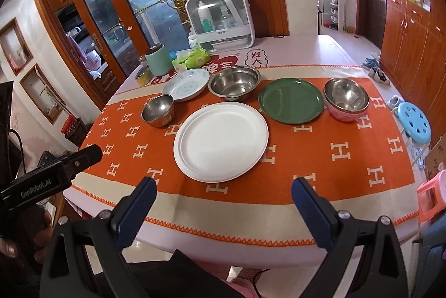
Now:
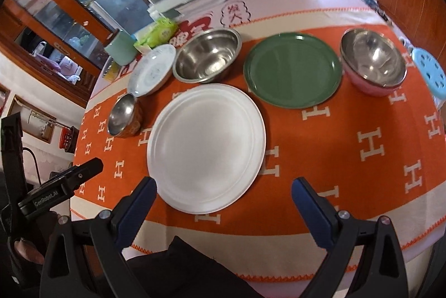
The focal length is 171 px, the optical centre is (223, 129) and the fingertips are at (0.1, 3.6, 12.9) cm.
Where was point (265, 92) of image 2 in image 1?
[271, 111]
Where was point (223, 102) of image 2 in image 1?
[241, 115]
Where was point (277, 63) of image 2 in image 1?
[281, 96]
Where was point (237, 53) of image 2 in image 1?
[256, 86]
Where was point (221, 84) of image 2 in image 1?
[241, 103]
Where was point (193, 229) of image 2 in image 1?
[203, 198]
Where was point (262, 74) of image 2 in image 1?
[271, 101]
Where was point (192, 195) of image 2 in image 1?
[207, 171]
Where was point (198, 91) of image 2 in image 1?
[223, 105]
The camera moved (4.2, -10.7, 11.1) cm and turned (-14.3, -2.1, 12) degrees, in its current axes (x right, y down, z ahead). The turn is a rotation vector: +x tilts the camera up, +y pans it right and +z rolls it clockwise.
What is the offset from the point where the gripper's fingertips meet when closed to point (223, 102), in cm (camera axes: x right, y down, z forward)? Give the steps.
In image 1: (241, 115)
Lens distortion: small
With the camera's turn undone = (241, 115) rotated by (14.3, 2.1, -12) degrees = (240, 66)
Parallax in y = 66 - 102 = -36 px
Pixels from centre = 66 - 129 = -63 px
Depth = (focal length * move down - pixels from centre * move ahead) / parallax = (171 * (-10.7) - (-63) * 11.1) / (-36) = (-1829.7 - (-699.3)) / (-36) = -1130.4 / (-36) = 31.4 cm
Right of the camera = (x - centre x) * depth / focal length = (223 - 223) * 31.4 / 171 = 0.0 cm
Down from the camera = (y - centre y) * depth / focal length = (102 - 129) * 31.4 / 171 = -5.0 cm
Offset = (right, down, depth) - fingertips = (0.0, -5.0, 31.4) - (0.1, 3.6, 12.9) = (-0.1, -8.6, 18.5) cm
Between the fingers? no
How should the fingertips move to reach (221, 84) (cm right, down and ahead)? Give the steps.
In image 1: (241, 103)
Lens distortion: small
With the camera's turn undone = (241, 103) rotated by (14.3, 2.1, -12) degrees = (238, 52)
Parallax in y = 52 - 84 = -32 px
Pixels from centre = 52 - 129 = -77 px
Depth = (focal length * move down - pixels from centre * move ahead) / parallax = (171 * (-10.7) - (-77) * 11.1) / (-32) = (-1829.7 - (-854.7)) / (-32) = -975 / (-32) = 30.5 cm
Right of the camera: about -0.5 cm
Down from the camera: about -8.4 cm
Offset = (right, down, depth) - fingertips = (-0.5, -8.4, 30.5) - (0.1, 3.6, 12.9) = (-0.6, -12.0, 17.6) cm
Between the fingers? no
